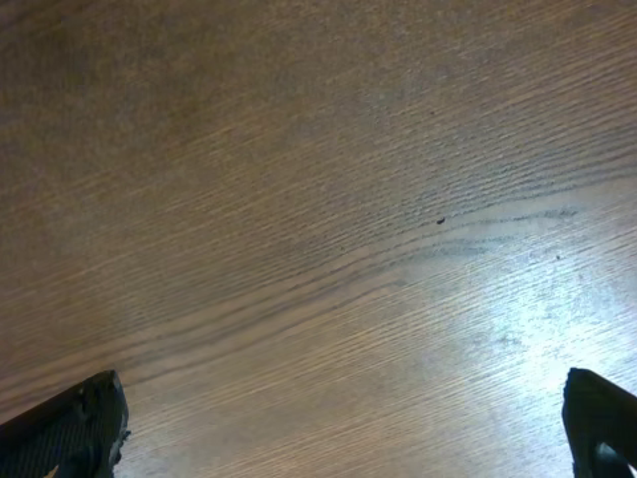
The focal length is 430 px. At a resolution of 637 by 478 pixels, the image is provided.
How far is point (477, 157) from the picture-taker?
0.672 ft

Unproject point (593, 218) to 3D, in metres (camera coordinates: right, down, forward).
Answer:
(0.143, -0.011, 0.217)

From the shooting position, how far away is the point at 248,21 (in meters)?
0.184

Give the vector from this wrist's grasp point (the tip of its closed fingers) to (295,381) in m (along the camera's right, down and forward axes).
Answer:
(-0.016, 0.043, 0.140)

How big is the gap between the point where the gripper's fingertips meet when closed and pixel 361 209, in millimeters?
126

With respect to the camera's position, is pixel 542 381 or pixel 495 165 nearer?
pixel 495 165

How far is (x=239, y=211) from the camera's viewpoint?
0.207m

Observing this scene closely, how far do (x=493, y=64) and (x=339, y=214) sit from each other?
0.324ft

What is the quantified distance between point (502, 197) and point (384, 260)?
67 millimetres

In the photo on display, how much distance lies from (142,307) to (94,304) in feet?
0.076

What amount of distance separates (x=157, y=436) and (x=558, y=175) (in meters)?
0.253

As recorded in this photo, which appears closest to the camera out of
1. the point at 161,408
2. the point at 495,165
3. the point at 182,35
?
the point at 182,35

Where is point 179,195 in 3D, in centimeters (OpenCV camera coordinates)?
(-6.5, -2.0, 20.3)

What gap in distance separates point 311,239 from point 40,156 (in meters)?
0.128

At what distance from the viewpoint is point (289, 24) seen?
0.185 metres

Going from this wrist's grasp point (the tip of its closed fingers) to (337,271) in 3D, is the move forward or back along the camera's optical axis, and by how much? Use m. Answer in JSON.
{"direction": "forward", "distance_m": 0.123}

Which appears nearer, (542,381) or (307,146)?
(307,146)

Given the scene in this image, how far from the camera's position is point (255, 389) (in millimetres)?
235

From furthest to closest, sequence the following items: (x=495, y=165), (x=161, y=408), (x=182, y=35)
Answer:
(x=161, y=408)
(x=495, y=165)
(x=182, y=35)

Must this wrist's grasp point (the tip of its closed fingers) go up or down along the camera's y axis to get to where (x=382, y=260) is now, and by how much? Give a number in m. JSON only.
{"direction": "up", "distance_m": 0.023}

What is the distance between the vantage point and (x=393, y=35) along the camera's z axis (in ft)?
0.617

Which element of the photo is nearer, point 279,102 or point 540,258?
point 279,102

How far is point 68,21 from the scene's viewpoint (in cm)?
18.1

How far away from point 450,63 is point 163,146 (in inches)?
5.32

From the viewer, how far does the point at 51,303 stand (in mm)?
215

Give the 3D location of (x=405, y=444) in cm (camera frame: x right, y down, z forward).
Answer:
(5.1, 12.1, 25.1)

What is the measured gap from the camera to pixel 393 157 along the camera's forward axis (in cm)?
20.3
